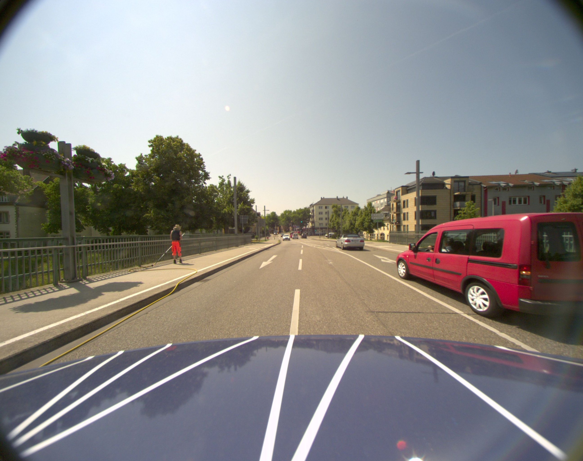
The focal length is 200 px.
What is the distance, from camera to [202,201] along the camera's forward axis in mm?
29797

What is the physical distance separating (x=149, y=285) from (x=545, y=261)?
8633 millimetres

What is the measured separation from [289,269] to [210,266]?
372cm

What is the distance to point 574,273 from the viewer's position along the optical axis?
235cm

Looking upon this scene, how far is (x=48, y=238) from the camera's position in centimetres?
4144

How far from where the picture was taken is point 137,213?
27.1 metres

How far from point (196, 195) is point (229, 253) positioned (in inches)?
710

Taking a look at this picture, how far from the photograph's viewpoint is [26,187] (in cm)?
2555

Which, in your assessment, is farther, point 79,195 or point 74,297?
point 79,195

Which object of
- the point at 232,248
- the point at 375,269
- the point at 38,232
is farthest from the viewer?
the point at 38,232

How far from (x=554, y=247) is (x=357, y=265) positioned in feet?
23.7

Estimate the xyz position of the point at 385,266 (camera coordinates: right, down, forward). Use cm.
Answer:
(421, 154, 928)

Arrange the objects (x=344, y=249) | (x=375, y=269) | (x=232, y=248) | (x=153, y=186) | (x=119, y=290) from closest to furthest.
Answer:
(x=119, y=290)
(x=375, y=269)
(x=344, y=249)
(x=232, y=248)
(x=153, y=186)

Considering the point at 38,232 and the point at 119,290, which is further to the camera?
the point at 38,232

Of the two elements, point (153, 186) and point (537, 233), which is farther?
point (153, 186)

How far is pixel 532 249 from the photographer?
3992mm

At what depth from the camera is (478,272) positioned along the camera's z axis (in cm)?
349

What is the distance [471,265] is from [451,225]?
42.7m

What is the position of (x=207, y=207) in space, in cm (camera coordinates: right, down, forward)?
(-1234, -367, 2982)

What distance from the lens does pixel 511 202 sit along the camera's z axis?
3741 centimetres

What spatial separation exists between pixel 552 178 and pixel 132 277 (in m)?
64.6

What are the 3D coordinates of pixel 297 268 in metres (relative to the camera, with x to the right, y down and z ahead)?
(0.24, 1.60, 9.30)

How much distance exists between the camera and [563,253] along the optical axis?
2.46 metres
